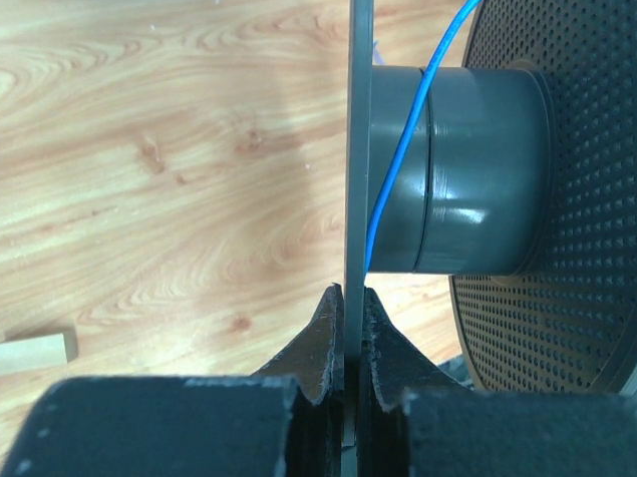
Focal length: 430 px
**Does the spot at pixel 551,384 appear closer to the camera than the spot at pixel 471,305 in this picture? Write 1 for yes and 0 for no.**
1

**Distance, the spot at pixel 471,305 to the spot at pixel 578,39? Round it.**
4 in

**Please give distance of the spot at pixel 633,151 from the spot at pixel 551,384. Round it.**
3 in

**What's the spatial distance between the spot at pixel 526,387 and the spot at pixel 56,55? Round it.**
17 in

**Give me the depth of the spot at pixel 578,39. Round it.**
5 in

